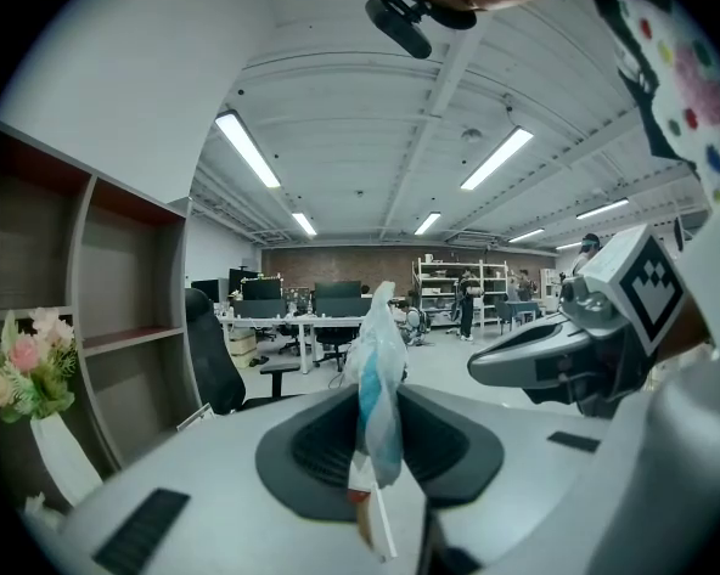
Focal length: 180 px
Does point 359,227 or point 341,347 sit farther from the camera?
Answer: point 359,227
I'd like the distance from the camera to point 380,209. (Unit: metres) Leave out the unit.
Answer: 3.84
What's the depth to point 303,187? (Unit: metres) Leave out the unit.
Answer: 2.94
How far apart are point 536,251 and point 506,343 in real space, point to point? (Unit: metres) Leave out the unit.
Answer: 6.99
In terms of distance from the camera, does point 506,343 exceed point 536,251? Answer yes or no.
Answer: no
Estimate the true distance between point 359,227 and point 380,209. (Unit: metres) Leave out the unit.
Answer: 0.86
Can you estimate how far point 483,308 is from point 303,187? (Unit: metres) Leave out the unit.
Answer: 5.13
